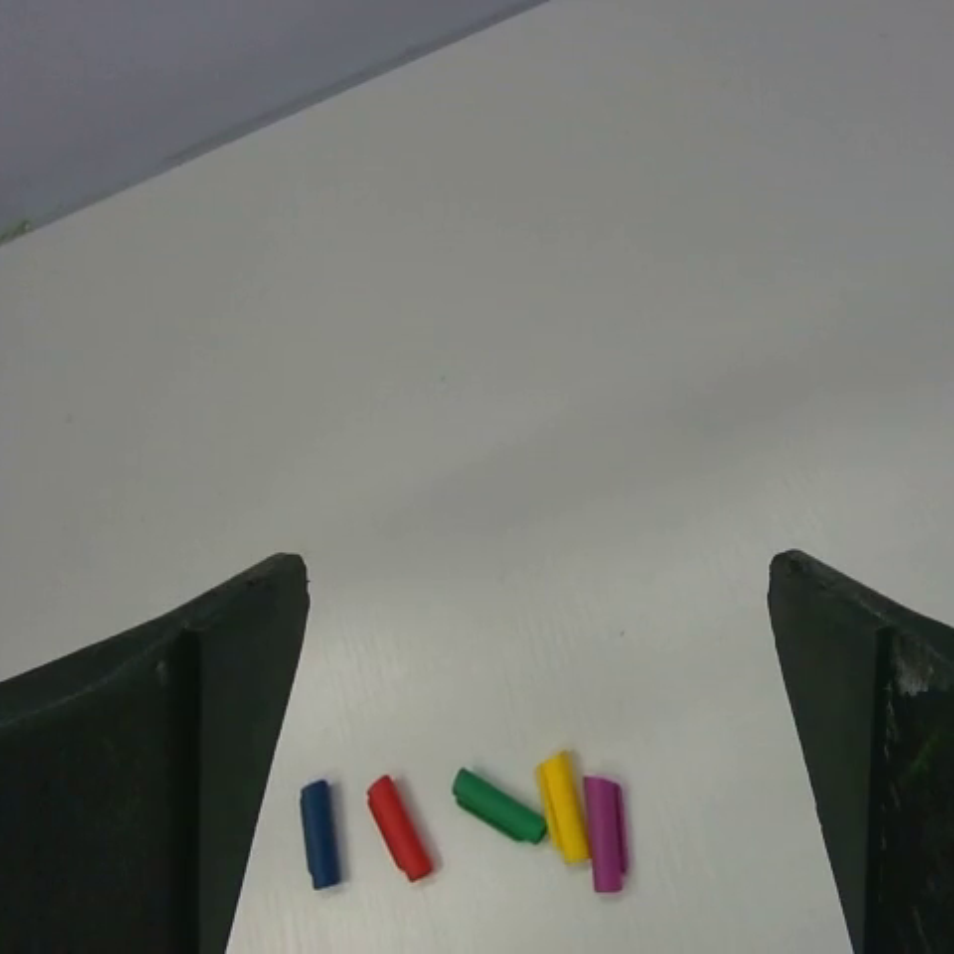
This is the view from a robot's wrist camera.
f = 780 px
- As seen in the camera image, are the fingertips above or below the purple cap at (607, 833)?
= above
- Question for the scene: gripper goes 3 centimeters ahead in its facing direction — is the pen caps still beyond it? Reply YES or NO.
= NO
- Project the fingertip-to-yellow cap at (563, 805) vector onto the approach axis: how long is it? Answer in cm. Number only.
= 1.2
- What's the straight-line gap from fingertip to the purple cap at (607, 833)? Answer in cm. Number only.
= 19.0
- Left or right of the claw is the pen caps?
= left
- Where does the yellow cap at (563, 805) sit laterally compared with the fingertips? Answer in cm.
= 1.0 to the right
